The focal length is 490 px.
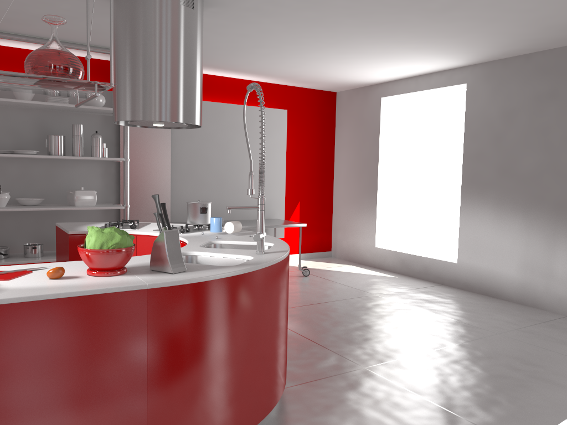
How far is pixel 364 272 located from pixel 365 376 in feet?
11.5

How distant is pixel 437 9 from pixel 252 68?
278 centimetres

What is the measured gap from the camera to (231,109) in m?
6.39

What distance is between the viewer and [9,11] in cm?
409

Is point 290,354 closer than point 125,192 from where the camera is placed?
Yes

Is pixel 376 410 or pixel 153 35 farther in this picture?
pixel 153 35

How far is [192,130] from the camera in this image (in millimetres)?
6133

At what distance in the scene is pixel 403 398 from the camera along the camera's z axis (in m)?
2.92

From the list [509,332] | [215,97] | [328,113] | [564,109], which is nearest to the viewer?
[509,332]

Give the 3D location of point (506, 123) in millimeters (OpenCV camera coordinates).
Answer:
(2385, -951, 5254)

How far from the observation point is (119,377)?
6.06 feet

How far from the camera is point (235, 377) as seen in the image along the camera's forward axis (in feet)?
7.23

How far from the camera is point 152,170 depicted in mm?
5830

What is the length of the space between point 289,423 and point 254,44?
12.0 ft

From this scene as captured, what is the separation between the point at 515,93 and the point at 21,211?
17.6 feet

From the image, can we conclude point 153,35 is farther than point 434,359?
No

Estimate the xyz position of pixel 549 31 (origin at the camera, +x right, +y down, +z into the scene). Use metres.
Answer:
(2.30, -1.57, 4.26)

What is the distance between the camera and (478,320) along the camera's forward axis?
4.56m

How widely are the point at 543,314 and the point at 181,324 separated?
13.6ft

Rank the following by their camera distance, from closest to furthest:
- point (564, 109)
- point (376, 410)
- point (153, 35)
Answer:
point (376, 410) < point (153, 35) < point (564, 109)

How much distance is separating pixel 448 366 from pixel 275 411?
4.56 ft

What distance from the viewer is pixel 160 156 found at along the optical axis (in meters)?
5.87

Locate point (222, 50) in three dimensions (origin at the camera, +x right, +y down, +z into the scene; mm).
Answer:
(-650, -1722, 5220)
